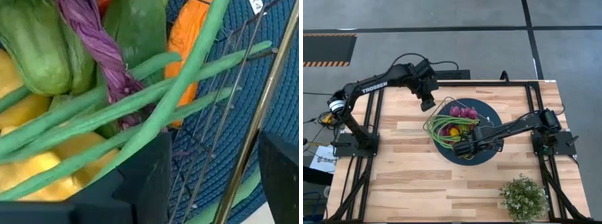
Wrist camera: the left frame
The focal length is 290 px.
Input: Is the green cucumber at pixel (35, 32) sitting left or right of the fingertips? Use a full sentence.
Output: Relative to my fingers, the green cucumber at pixel (35, 32) is on my left.
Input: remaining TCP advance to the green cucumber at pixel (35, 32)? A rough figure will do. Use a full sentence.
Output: Only counting the approach direction, the green cucumber at pixel (35, 32) is forward of the fingertip plane by 0.05 m.
